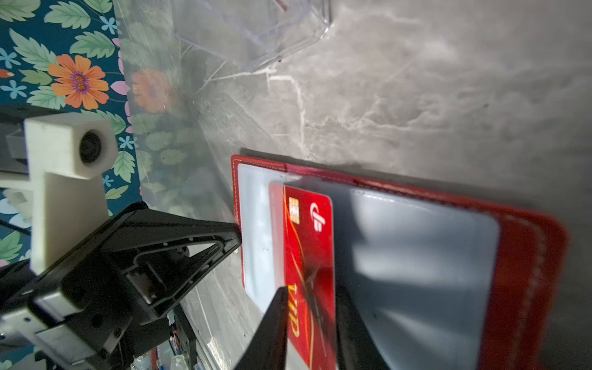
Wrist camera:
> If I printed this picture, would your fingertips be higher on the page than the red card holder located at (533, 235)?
no
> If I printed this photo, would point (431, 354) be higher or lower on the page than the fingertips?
lower
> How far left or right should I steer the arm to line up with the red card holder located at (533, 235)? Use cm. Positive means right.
5.8
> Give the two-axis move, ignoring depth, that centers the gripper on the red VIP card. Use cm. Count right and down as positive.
0.1, -1.3
